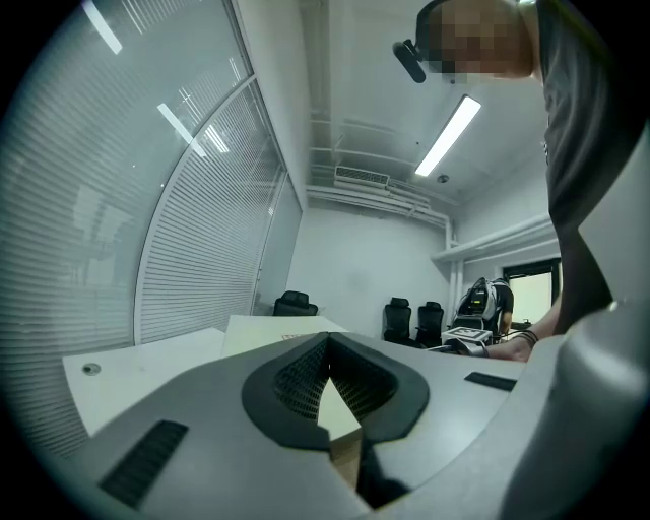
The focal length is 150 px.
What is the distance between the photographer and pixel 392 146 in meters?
1.957

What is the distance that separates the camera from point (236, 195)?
0.921 metres

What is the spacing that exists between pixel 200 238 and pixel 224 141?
0.580m

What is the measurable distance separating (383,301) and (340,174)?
226.3 cm

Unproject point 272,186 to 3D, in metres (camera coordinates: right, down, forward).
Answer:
(-0.538, -0.733, 1.411)

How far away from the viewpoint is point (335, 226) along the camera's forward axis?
2.765m

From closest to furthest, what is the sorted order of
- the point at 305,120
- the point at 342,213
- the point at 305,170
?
1. the point at 305,120
2. the point at 305,170
3. the point at 342,213

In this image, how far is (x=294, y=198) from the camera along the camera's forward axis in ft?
6.873

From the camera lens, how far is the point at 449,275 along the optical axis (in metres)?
2.693

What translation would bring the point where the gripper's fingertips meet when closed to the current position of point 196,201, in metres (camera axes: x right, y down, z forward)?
(-0.667, -0.346, 0.505)

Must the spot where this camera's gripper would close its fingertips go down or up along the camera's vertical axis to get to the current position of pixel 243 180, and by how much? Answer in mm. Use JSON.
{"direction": "up", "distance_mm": 618}

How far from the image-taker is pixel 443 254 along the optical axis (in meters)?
2.356

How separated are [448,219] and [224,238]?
3.375 metres

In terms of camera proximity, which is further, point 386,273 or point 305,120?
point 386,273

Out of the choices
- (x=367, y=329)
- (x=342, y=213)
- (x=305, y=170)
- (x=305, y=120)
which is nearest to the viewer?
(x=305, y=120)

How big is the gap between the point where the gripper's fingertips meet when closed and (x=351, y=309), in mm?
2593

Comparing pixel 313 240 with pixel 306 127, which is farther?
pixel 313 240

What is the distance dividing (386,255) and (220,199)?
2624 mm

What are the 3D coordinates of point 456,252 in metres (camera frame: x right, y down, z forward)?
(2.126, -0.108, 2.058)

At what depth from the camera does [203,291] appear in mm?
757

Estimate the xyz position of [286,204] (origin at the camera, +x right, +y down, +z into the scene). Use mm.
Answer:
(-502, -696, 1862)

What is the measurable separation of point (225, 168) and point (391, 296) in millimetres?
2851

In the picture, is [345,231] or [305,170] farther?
[345,231]

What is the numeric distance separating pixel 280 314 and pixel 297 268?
1.054 m

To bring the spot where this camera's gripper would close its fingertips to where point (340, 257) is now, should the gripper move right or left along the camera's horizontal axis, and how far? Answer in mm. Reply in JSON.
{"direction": "right", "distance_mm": 247}

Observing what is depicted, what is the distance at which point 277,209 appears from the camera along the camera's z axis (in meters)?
1.621

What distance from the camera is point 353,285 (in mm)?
2599
